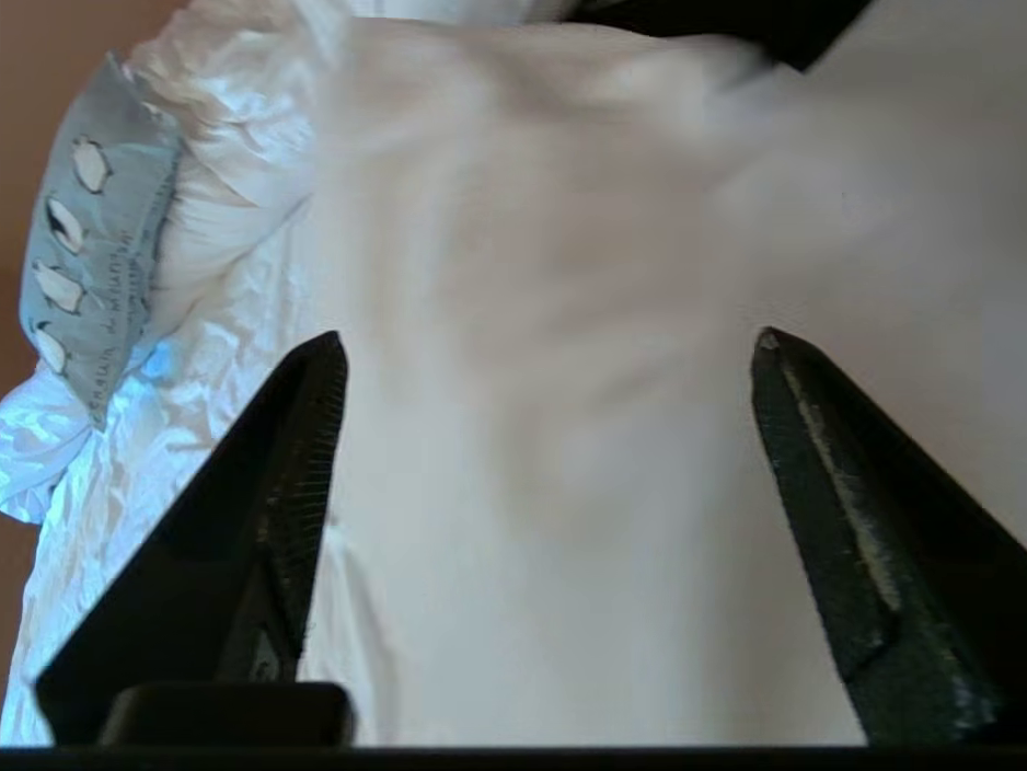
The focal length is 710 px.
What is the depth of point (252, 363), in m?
1.02
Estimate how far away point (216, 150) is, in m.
1.04
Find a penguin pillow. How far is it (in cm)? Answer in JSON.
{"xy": [110, 175], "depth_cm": 108.0}
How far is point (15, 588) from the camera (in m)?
2.18
